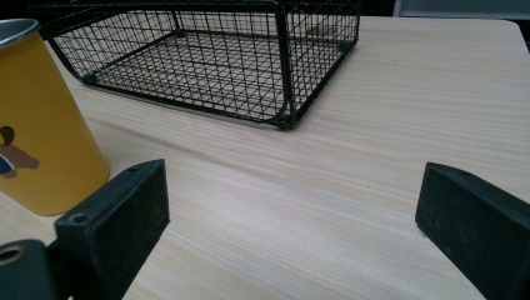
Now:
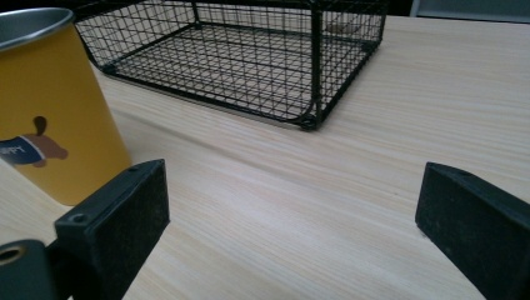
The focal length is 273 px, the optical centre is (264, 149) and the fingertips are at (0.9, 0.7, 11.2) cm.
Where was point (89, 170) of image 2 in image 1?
[65, 179]
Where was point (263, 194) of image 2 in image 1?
[239, 194]
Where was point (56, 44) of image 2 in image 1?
[20, 53]
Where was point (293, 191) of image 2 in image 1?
[269, 190]
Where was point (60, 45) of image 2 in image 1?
[24, 54]
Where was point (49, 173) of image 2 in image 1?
[21, 183]
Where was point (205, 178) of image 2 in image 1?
[183, 181]
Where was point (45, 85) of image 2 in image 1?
[10, 94]
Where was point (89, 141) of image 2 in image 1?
[62, 150]
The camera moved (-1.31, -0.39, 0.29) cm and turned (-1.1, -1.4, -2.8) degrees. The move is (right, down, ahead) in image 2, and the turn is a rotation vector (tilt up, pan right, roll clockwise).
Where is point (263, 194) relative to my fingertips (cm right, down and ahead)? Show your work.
In image 1: (239, 194)
Lens distortion: small
Without the rotation = (239, 194) rotated by (1.1, 1.4, 2.8) degrees = (244, 187)
Disparity in x = 244 - 263 = -19 px
Pixels from centre = 244 - 264 = -20 px
Depth = (focal length * move right - pixels from centre * move ahead) / disparity = (273 * (-1.31) - (-20) * 0.29) / (-19) = (-357.63 - (-5.8)) / (-19) = -351.83 / (-19) = 18.5 cm
Right of the camera = (x - centre x) * depth / focal length = (263 - 264) * 18.5 / 273 = -0.1 cm
Down from the camera = (y - centre y) * depth / focal length = (194 - 149) * 18.5 / 273 = 3.0 cm
Offset = (right, down, depth) - fingertips = (-0.1, 3.0, 18.5) - (0.9, 0.7, 11.2) = (-1.0, 2.3, 7.3) cm
Between the fingers? no
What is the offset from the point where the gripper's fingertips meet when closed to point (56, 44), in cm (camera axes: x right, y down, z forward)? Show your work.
In image 1: (20, 53)
Lens distortion: small
Without the rotation = (20, 53) rotated by (1.1, 1.4, 2.8) degrees = (35, 38)
Disparity in x = 35 - 56 = -21 px
Pixels from centre = 35 - 264 = -229 px
Depth = (focal length * move right - pixels from centre * move ahead) / disparity = (273 * (-1.31) - (-229) * 0.29) / (-21) = (-357.63 - (-66.41)) / (-21) = -291.22 / (-21) = 13.9 cm
Right of the camera = (x - centre x) * depth / focal length = (56 - 264) * 13.9 / 273 = -10.6 cm
Down from the camera = (y - centre y) * depth / focal length = (44 - 149) * 13.9 / 273 = -5.3 cm
Offset = (right, down, depth) - fingertips = (-10.6, -5.3, 13.9) - (0.9, 0.7, 11.2) = (-11.5, -6.0, 2.7) cm
Between the fingers? no
